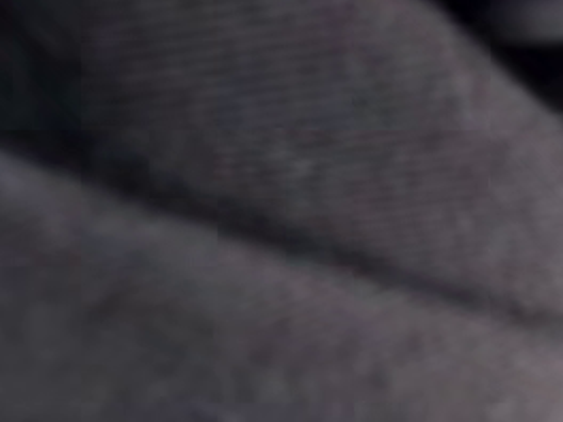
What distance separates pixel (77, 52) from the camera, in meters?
approx. 0.061 meters

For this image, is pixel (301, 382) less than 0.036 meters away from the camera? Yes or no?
no

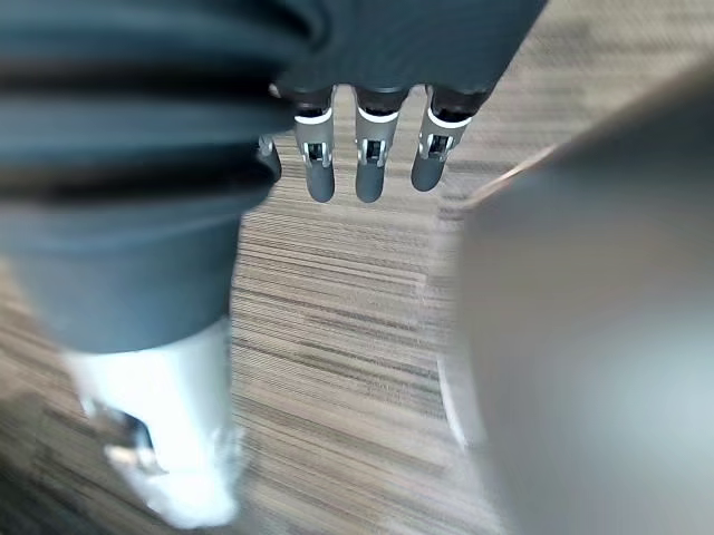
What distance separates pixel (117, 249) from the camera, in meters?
approx. 0.061 meters

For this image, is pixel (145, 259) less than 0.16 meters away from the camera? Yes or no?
yes

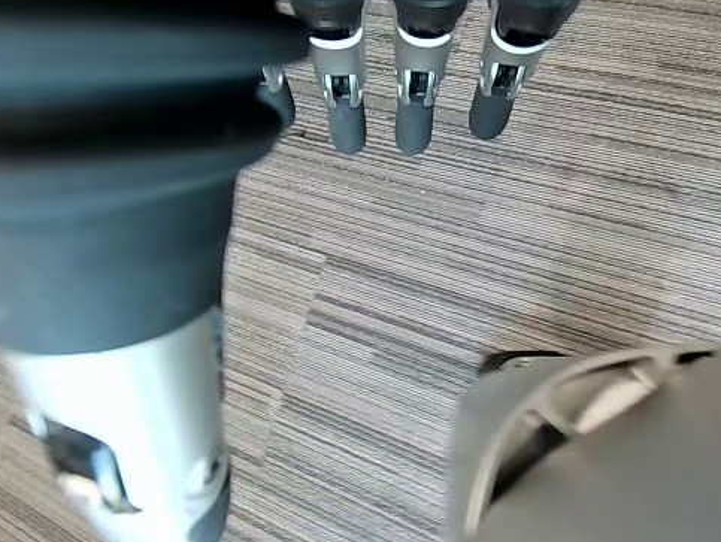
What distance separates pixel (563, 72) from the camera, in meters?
approx. 0.488 meters

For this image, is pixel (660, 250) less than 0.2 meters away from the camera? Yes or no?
no

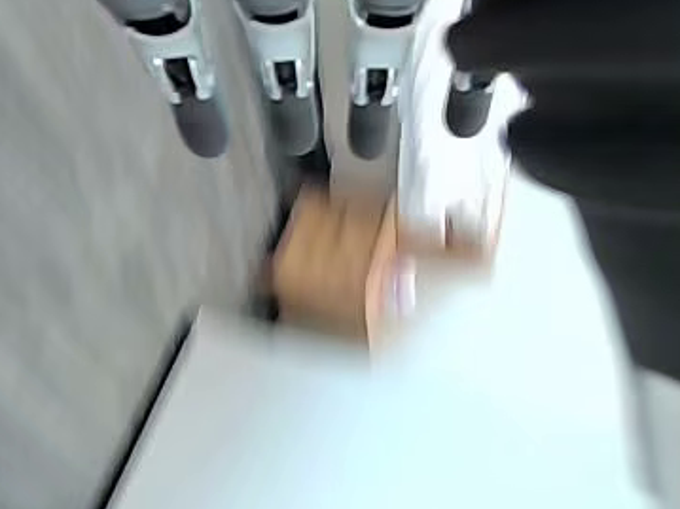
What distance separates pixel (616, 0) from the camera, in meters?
approx. 0.049 meters

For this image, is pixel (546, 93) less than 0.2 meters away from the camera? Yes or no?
yes

